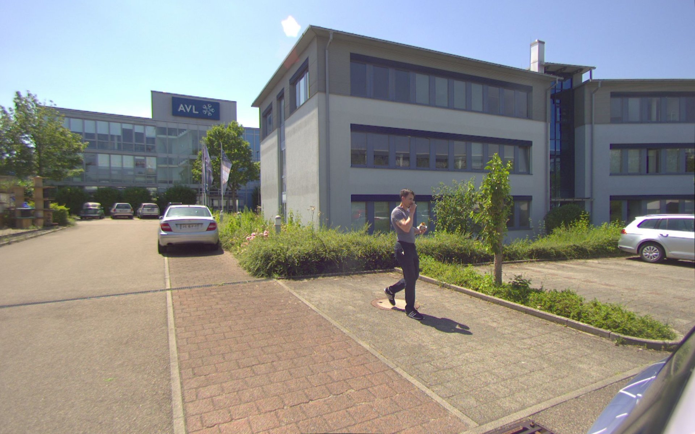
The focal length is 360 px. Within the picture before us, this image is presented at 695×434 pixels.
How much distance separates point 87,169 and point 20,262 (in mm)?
37522

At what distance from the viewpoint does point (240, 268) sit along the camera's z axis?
26.5 ft

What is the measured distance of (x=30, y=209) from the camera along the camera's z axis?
20.5m

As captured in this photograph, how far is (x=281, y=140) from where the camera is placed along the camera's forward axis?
74.6 ft

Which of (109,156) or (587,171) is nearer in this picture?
(587,171)

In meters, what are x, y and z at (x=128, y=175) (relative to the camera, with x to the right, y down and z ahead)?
(-25.26, -4.21, 42.32)

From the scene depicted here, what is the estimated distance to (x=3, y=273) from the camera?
767 centimetres

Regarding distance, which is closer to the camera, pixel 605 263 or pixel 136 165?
pixel 605 263

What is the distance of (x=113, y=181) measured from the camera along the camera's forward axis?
136 feet

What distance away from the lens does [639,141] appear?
74.9ft

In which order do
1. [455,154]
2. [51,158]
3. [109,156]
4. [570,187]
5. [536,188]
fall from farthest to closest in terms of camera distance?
[109,156]
[51,158]
[570,187]
[536,188]
[455,154]

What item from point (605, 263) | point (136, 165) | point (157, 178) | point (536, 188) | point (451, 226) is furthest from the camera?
point (136, 165)

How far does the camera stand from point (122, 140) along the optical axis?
137ft

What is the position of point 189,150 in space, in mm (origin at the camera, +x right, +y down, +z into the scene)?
(-20006, -7856, 46954)

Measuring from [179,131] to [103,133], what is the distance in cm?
843

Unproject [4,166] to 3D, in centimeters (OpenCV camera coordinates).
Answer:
(-2670, -348, 2835)

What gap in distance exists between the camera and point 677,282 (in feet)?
25.5

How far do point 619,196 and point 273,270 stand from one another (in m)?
24.6

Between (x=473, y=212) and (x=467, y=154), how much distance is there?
14702 millimetres

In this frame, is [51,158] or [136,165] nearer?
[51,158]

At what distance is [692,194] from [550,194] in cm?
959

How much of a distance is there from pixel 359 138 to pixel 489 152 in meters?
10.6

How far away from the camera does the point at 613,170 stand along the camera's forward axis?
22839 millimetres
